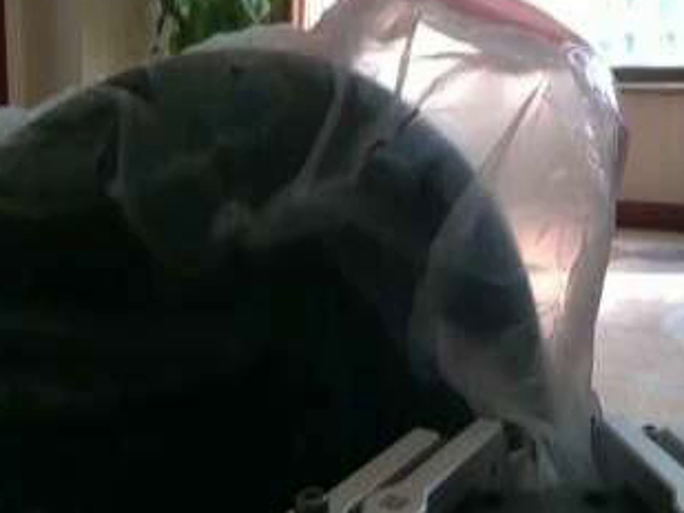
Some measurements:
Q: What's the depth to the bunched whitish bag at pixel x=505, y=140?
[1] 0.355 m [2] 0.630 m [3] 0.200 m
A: 3
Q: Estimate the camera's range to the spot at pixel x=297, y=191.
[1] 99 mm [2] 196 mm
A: 2
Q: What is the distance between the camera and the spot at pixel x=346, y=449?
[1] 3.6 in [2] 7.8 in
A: 2
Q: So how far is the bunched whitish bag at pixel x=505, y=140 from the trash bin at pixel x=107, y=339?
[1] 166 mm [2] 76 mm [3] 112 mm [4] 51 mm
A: 3
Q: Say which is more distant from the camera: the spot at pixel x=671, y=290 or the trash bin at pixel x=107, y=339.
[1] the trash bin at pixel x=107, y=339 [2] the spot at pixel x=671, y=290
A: 2
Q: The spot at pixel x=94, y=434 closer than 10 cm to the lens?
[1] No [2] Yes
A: 1
